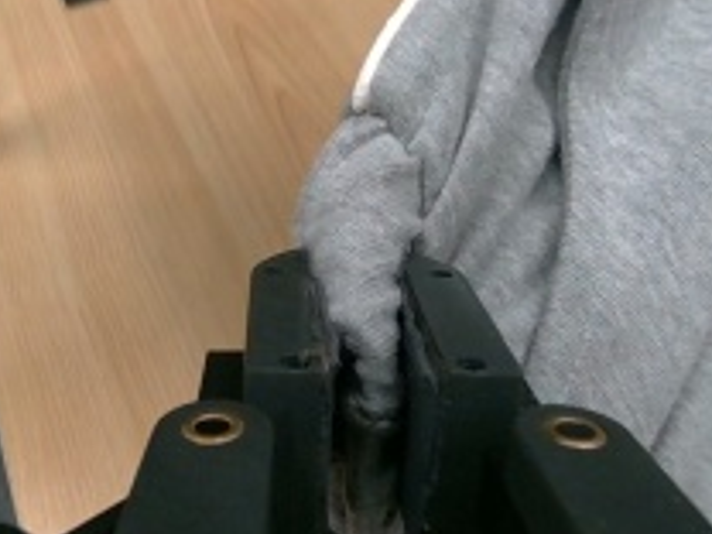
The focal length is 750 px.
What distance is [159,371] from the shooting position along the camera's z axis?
230mm

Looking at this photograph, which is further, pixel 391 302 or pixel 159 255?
pixel 159 255

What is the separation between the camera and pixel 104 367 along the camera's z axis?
230 mm

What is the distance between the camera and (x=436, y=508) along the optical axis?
80mm

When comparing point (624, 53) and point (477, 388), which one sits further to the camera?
point (624, 53)

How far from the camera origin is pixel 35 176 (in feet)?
0.908

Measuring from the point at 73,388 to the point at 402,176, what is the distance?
0.497ft

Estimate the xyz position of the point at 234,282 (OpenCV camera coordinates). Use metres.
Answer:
(-0.042, 0.005, 0.254)

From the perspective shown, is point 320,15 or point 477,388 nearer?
point 477,388

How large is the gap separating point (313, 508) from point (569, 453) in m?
0.027

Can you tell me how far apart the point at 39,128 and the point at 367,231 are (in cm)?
23.1

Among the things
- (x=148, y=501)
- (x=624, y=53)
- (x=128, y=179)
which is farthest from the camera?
(x=128, y=179)

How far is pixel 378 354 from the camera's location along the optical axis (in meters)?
0.095

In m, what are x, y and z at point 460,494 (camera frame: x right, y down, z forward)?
(0.011, 0.024, 0.080)

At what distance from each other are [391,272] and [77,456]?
0.484ft

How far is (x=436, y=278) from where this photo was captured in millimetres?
100

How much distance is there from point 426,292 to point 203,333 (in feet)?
0.515

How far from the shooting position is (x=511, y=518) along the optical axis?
0.075 m

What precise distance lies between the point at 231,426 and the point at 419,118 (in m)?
0.075

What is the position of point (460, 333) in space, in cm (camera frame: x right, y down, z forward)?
(1.2, 0.8, 8.6)

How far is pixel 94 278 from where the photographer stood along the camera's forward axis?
0.821ft

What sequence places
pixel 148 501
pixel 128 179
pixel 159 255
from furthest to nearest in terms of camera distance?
pixel 128 179
pixel 159 255
pixel 148 501

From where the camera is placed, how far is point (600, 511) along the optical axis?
0.062 m
